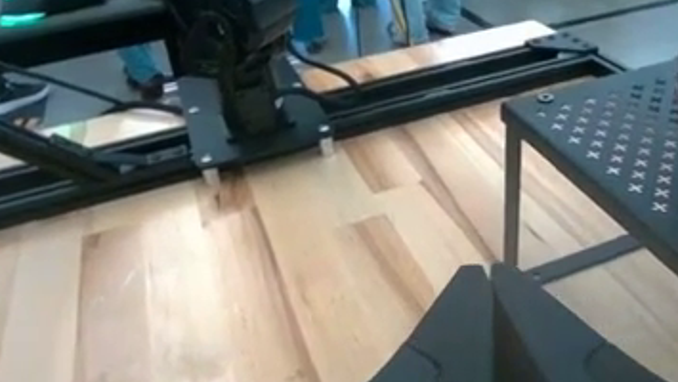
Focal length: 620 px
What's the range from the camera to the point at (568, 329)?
~76 mm
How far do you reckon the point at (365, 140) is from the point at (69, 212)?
~263 mm
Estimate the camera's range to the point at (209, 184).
~567 mm
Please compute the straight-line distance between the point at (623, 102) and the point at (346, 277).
~222 mm
